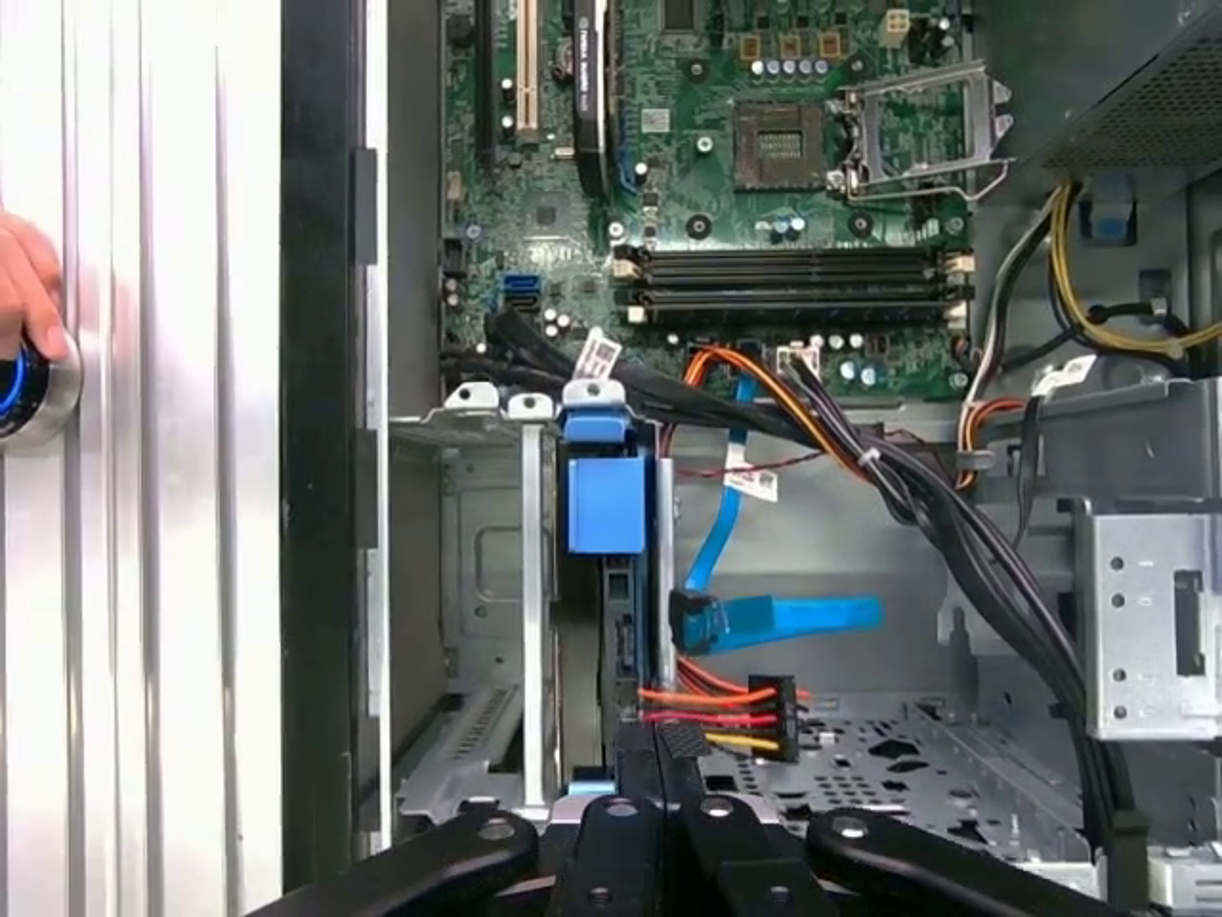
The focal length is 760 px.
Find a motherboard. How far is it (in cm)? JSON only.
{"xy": [659, 161], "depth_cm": 35.5}
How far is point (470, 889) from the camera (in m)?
0.101
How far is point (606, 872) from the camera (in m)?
0.097
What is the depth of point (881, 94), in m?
0.348
